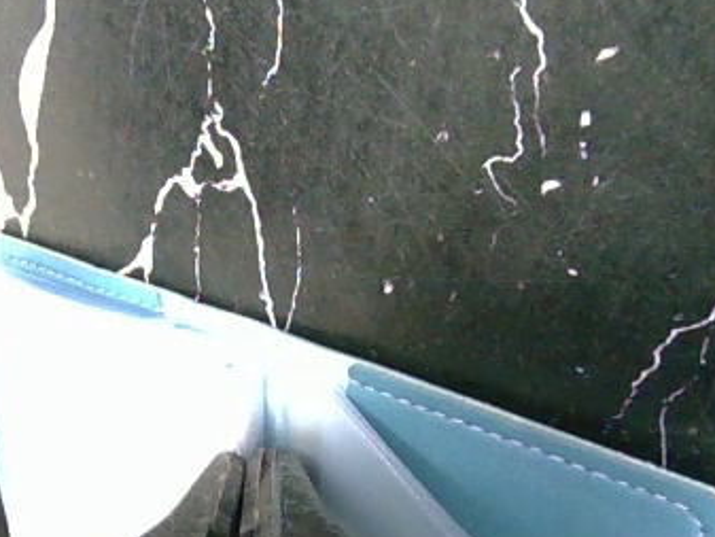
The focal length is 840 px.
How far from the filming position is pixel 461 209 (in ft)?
0.386

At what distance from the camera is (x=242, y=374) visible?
0.141 metres

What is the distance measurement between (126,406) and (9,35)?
0.242 ft

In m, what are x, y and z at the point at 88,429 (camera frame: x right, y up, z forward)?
(-0.056, -0.033, 0.168)

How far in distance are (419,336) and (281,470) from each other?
0.096ft

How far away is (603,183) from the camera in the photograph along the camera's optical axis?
0.349 ft

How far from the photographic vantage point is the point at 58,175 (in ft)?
0.534

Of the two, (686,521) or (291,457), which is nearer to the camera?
(686,521)

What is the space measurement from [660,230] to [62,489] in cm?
13.9

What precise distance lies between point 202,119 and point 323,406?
0.051 meters

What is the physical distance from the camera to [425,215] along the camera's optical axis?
4.76 inches

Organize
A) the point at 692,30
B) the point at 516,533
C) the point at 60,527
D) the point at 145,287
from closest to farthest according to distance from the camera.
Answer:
the point at 692,30
the point at 516,533
the point at 145,287
the point at 60,527

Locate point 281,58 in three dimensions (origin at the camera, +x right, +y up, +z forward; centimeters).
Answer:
(-1.2, 3.1, 12.7)

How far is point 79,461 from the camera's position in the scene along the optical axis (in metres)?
0.173

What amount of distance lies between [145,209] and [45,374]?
48 millimetres

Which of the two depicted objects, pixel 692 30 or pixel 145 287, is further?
pixel 145 287

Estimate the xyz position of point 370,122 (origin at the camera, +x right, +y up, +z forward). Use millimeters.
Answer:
(2, 20, 122)

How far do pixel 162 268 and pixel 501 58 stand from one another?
74 mm

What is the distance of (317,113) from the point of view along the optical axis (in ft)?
0.415

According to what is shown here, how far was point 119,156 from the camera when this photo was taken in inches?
5.98

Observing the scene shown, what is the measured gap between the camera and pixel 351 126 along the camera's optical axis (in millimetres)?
124

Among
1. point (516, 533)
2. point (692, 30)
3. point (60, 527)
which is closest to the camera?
point (692, 30)

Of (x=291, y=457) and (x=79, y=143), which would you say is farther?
(x=79, y=143)
